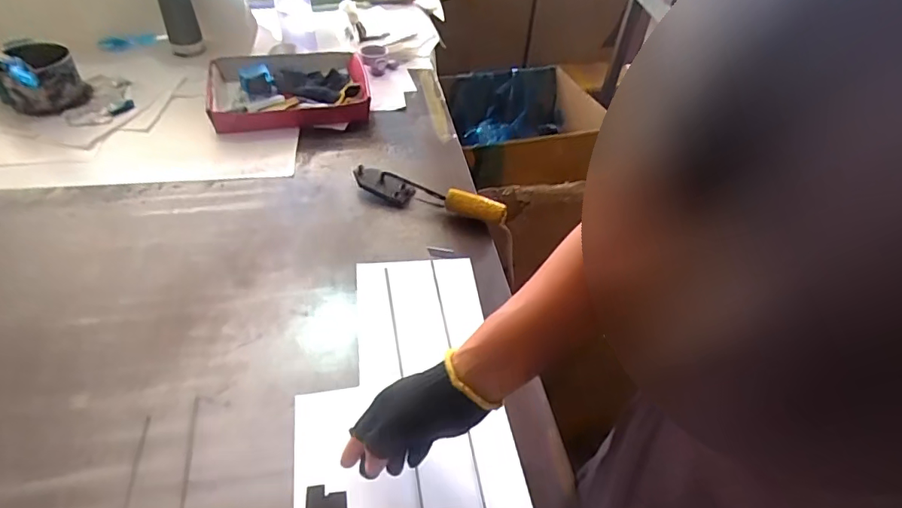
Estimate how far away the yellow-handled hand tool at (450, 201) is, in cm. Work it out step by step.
Edges: (355, 180), (506, 218)
Physical size across the line of sight ~ 26.6 cm
Apparent size = sqrt((506 - 355)**2 + (218 - 180)**2) = 156 px
Focal length ~ 500 px
Distance from the camera = focal length * physical size / apparent size = 500 * 26.6 / 156 = 85.3 cm
